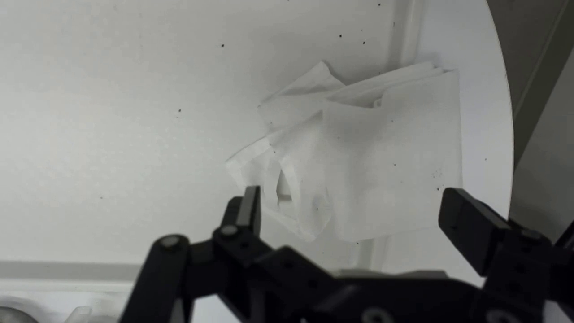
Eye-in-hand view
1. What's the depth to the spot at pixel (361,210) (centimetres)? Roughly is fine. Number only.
30
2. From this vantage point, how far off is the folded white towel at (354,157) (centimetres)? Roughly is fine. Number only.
27
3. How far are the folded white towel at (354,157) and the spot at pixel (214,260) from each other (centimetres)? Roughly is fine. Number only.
18
